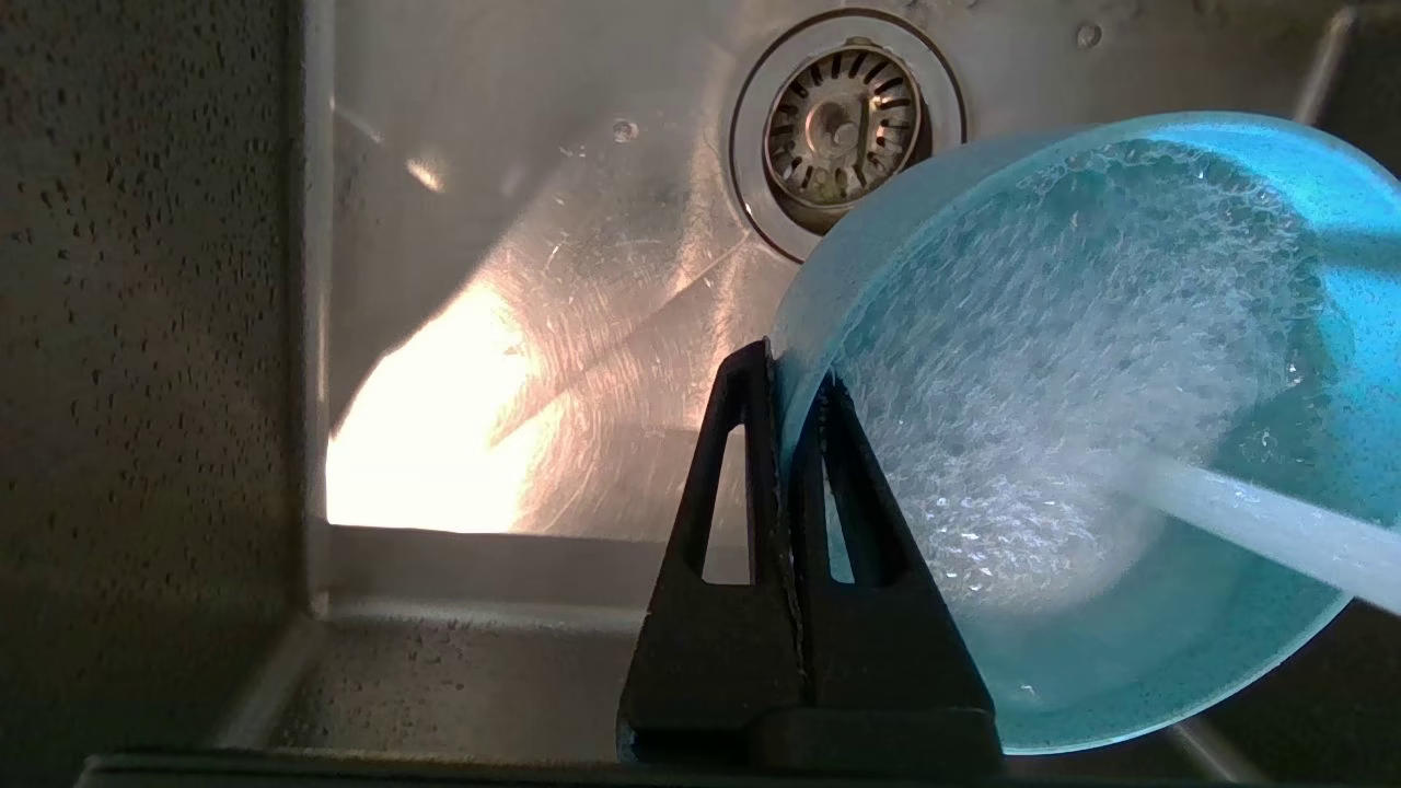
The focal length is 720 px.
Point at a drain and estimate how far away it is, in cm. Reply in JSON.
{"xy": [848, 111], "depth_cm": 33.4}
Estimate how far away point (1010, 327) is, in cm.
15.2
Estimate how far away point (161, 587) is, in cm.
22.5
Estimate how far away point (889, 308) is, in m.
0.146
